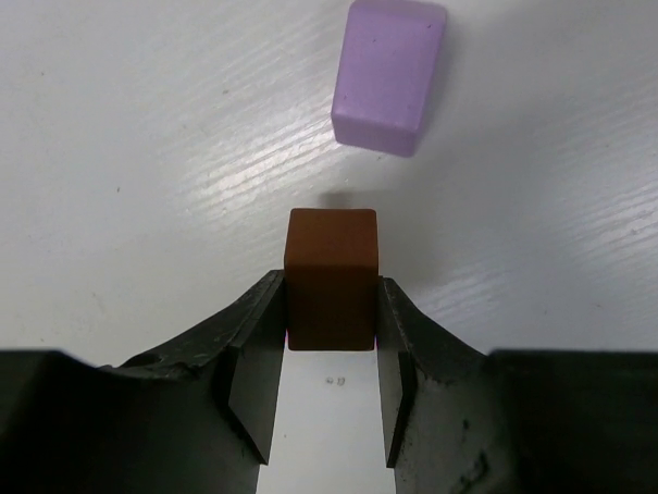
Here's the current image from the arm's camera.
Q: When the purple block seen at x=393, y=39 is moved to the brown cuboid block seen at x=332, y=255, is the motion up or down in the image?
A: down
Q: How should the gripper move sideways to get away from the purple block seen at x=393, y=39: to the left or to the right?
A: left
Q: Moving 2 cm along the pointing direction, do the gripper's fingertips overshoot the purple block seen at x=393, y=39?
A: no
